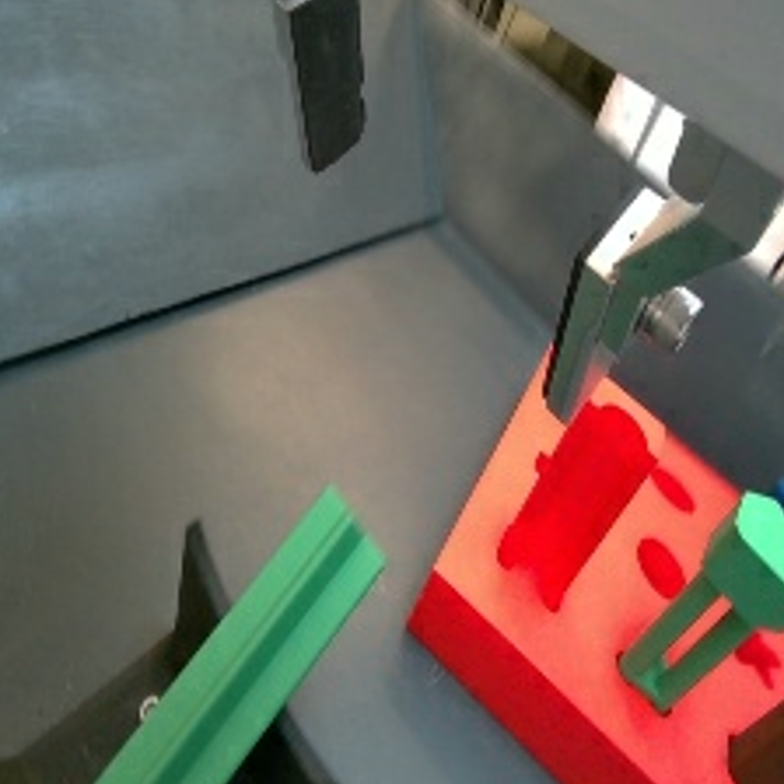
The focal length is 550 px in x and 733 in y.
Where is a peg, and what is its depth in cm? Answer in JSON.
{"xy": [257, 649], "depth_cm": 20.2}
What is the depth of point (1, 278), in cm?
32.5
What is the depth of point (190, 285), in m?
0.41
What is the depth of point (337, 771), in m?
0.27
